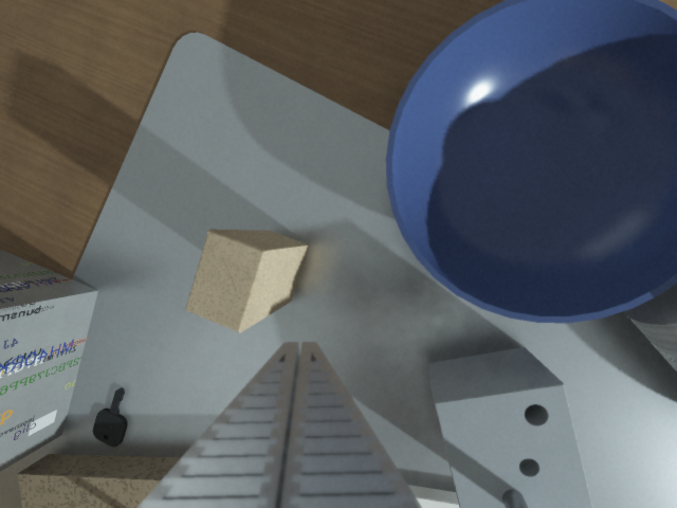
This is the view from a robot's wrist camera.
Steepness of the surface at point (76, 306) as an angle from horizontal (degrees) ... 90
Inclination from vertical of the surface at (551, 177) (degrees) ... 90
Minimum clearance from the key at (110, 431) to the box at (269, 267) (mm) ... 128
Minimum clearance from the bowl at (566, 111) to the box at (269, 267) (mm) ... 56
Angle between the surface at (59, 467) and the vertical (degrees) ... 0
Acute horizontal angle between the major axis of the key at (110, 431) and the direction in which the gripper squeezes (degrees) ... 69
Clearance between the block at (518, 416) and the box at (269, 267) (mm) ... 92
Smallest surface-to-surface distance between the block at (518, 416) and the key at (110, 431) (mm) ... 216
